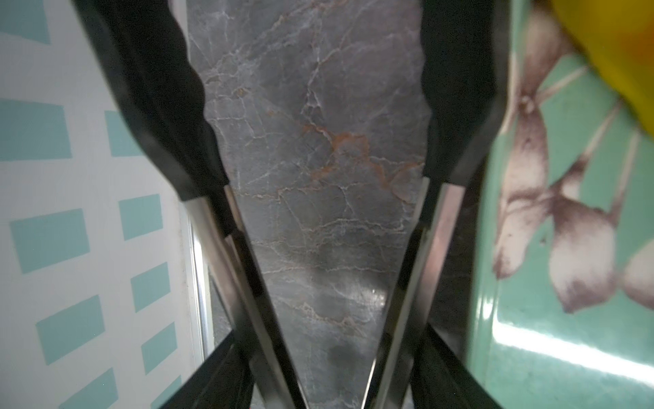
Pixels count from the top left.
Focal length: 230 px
[INFO] the mint-green floral tray seen at x=566, y=353 lateral side: Right
[INFO] the mint-green floral tray seen at x=566, y=353 depth estimate: 8.1 centimeters
